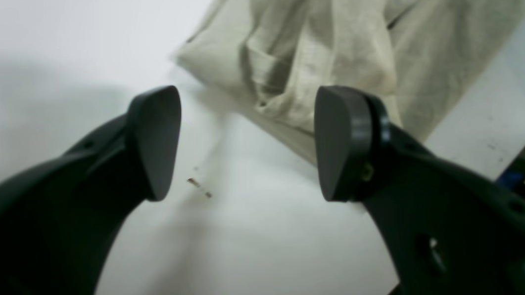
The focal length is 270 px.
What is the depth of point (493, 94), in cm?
20.3
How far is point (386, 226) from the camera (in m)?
0.080
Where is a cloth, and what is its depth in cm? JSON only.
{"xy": [382, 16], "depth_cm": 17.7}
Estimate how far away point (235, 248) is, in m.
0.219
